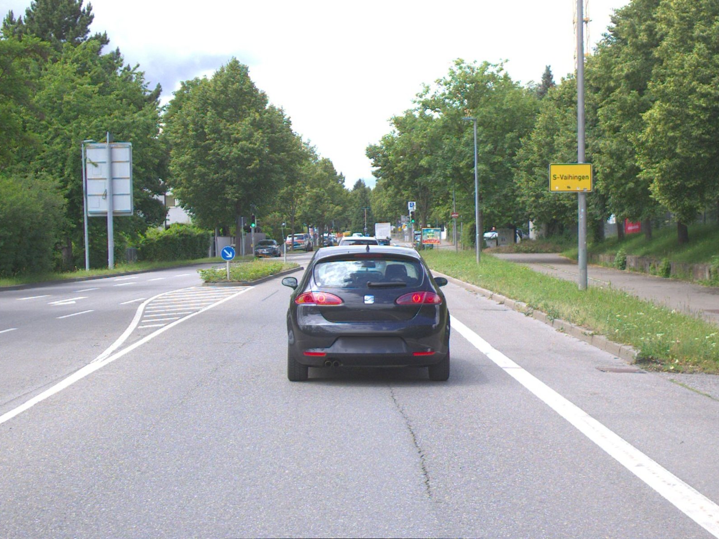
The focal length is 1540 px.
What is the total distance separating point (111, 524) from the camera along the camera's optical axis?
8.31 m

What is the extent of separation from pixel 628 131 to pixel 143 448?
46346 millimetres

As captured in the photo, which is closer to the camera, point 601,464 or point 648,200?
point 601,464

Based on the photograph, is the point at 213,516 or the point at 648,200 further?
the point at 648,200

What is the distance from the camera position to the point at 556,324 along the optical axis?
86.8 feet

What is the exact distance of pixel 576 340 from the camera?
22954 millimetres

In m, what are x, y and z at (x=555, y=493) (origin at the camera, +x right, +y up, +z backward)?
(1.17, -1.34, -9.26)

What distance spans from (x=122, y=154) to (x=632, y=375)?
59138mm

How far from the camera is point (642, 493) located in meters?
9.44

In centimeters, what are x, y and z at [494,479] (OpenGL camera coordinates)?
(87, -135, -993)

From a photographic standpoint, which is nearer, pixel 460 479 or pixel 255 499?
pixel 255 499

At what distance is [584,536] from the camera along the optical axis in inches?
318

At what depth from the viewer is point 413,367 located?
15450mm

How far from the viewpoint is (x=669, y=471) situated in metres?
10.3

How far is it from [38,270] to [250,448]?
148ft

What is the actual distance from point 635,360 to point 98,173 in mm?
59940

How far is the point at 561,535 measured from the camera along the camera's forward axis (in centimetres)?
797

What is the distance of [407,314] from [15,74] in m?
34.7

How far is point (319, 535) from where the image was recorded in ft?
26.4

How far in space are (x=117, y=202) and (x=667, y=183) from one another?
118 feet

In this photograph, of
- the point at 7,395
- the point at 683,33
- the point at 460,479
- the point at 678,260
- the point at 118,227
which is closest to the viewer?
the point at 460,479

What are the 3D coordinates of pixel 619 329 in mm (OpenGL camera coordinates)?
(3722, -853, -22069)

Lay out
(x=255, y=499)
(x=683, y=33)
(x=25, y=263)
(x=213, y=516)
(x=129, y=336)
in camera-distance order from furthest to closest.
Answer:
(x=25, y=263), (x=683, y=33), (x=129, y=336), (x=255, y=499), (x=213, y=516)
